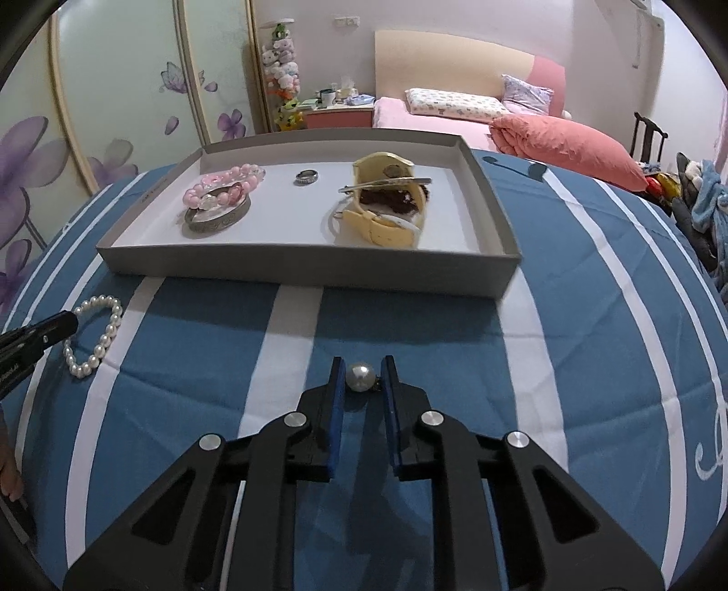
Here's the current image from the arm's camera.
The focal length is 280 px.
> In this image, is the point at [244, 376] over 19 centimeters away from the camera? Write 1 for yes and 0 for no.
0
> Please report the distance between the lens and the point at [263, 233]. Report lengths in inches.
8.0 inches
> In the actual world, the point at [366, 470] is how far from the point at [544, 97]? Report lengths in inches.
93.6 inches
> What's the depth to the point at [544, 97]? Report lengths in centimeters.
134.6 centimeters
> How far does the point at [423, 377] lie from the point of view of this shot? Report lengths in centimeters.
12.9 centimeters
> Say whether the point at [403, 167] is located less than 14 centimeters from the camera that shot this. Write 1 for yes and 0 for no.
0
